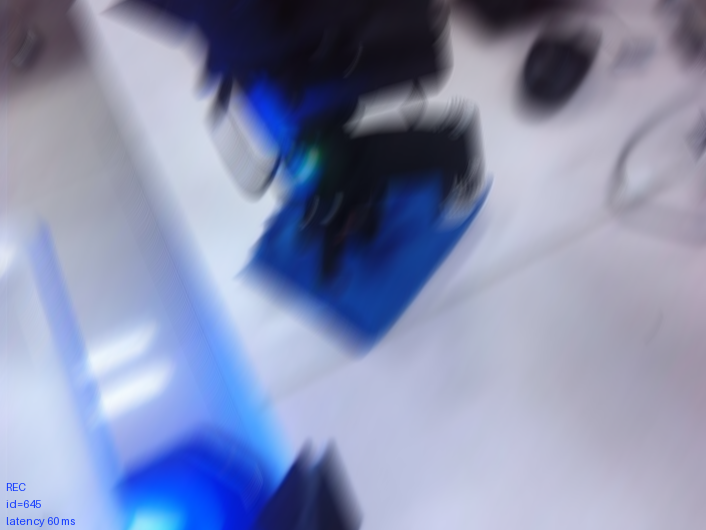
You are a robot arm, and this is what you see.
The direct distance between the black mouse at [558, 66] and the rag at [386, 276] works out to 26 centimeters.
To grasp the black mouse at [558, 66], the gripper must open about 6 centimeters.
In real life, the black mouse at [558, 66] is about 9 centimeters long.
